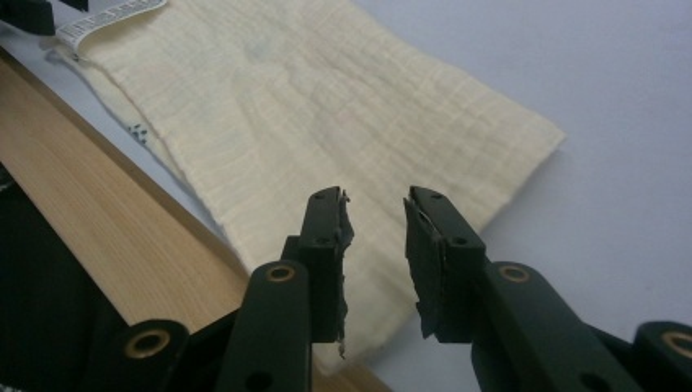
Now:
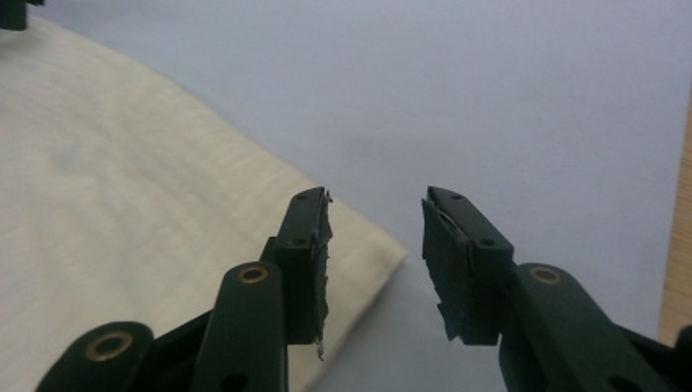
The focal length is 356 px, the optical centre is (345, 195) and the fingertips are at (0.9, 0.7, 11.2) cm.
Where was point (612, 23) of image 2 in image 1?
out of view
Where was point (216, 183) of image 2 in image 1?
[397, 69]
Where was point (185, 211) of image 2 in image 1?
[370, 90]
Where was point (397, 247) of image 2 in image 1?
[556, 129]
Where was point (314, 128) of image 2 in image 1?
[472, 37]
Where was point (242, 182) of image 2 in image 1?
[419, 69]
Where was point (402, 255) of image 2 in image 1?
[560, 139]
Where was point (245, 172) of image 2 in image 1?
[420, 63]
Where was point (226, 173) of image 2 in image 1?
[403, 64]
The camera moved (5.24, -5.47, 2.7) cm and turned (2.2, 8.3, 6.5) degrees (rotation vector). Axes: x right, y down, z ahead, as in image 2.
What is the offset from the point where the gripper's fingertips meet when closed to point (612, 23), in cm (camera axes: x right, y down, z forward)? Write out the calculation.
Same point in image 1: out of view, so can't triangulate
Depth by eye ≈ 21.7 cm
Right of the camera ≈ 16.5 cm
Down from the camera ≈ -10.6 cm
From the fingertips = (right, down, depth) - fingertips = (16.5, -10.6, 21.7) - (0.9, 0.7, 11.2) = (15.6, -11.3, 10.5) cm
If I closed now, would that point be between the fingertips? no
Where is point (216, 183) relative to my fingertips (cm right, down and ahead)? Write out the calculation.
Same point in image 1: (397, 69)
Lens distortion: small
Corrected for the turn = (397, 69) rotated by (-2.2, -8.3, -6.5) degrees = (331, 83)
Parallax in x = 331 - 216 = 115 px
Pixels from centre = 331 - 345 = -14 px
Depth = (focal length * move right - pixels from centre * move ahead) / parallax = (356 * 5.24 - (-14) * 2.7) / 115 = (1865.44 - (-37.8)) / 115 = 1903.24 / 115 = 16.5 cm
Right of the camera = (x - centre x) * depth / focal length = (216 - 345) * 16.5 / 356 = -6.0 cm
Down from the camera = (y - centre y) * depth / focal length = (183 - 195) * 16.5 / 356 = -0.6 cm
From the fingertips = (right, down, depth) - fingertips = (-6.0, -0.6, 16.5) - (0.9, 0.7, 11.2) = (-6.9, -1.3, 5.3) cm
If I closed now, would that point be between the fingertips? no
